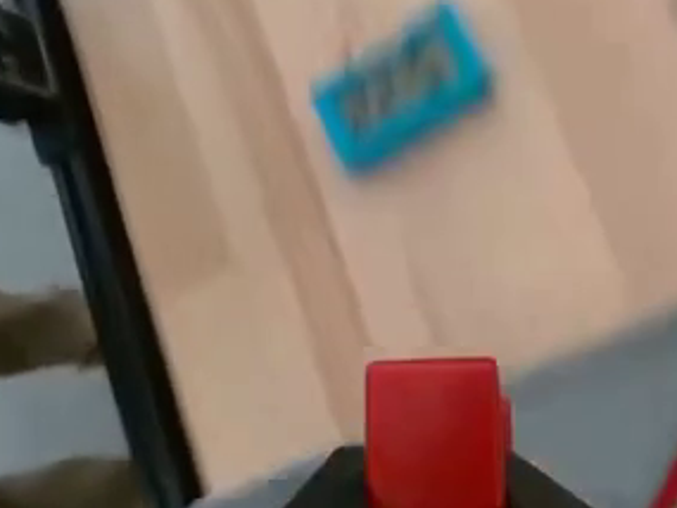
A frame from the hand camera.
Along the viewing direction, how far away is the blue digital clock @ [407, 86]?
That's 285 millimeters.
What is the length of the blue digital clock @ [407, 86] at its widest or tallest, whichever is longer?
62 millimeters or so.
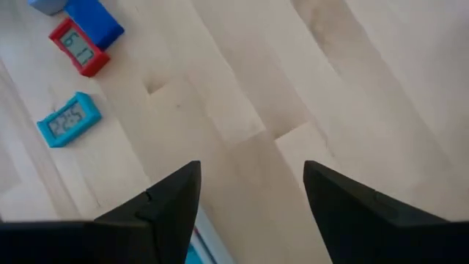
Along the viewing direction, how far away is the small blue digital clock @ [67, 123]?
That's 267 millimeters.
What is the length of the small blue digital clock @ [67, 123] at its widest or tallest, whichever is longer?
65 millimeters or so.
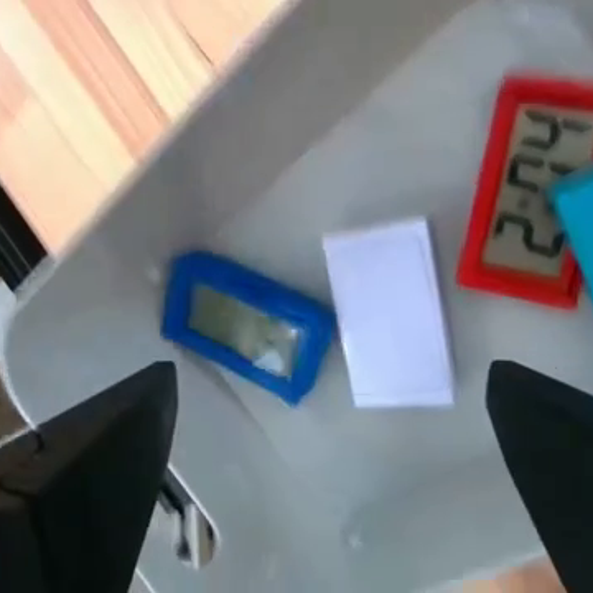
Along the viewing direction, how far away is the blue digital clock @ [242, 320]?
That's 202 millimeters.
